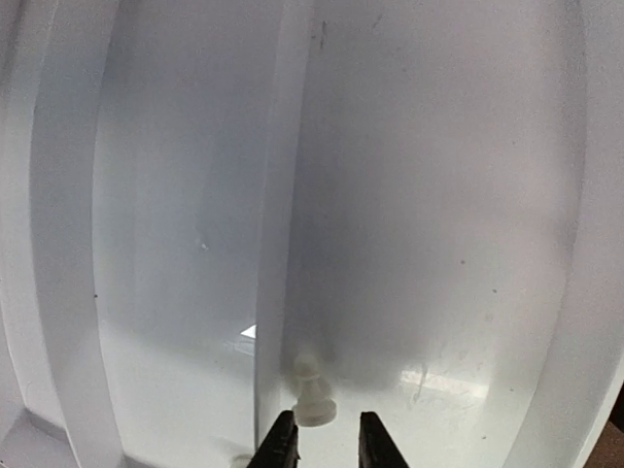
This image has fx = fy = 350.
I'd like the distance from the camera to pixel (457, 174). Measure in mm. 99 millimeters
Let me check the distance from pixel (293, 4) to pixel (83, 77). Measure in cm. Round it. 8 centimeters
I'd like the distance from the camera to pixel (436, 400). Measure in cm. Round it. 11 centimeters
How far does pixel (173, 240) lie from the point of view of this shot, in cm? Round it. 11 centimeters
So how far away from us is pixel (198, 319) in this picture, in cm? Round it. 12 centimeters
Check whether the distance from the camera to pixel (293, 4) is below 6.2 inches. Yes
